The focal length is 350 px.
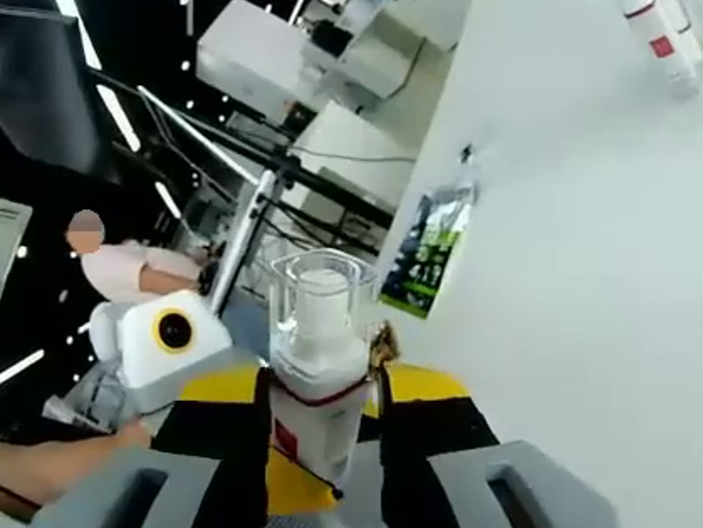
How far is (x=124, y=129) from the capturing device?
11.027 ft

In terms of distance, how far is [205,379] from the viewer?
9.4 cm

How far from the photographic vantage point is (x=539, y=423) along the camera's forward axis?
185 mm

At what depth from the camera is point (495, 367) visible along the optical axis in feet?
0.792

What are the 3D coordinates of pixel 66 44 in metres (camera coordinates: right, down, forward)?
(-0.378, -0.277, 0.285)

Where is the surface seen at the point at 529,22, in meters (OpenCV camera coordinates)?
(0.260, -0.321, 0.363)

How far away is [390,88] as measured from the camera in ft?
11.278

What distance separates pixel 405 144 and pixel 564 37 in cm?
253.7

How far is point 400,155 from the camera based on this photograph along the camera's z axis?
209.8cm

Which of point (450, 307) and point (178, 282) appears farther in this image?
point (178, 282)

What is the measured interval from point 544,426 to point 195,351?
0.220 metres

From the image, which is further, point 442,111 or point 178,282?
point 178,282

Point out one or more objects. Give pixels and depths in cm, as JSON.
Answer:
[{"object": "green packet", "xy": [423, 250], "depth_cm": 40.1}, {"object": "bottle", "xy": [316, 379], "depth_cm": 10.0}]

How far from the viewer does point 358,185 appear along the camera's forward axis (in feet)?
6.565

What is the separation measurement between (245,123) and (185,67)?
1.377 metres

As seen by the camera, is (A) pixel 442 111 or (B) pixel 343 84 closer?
(A) pixel 442 111

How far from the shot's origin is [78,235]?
119.4 centimetres

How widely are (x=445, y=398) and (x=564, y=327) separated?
0.161 meters
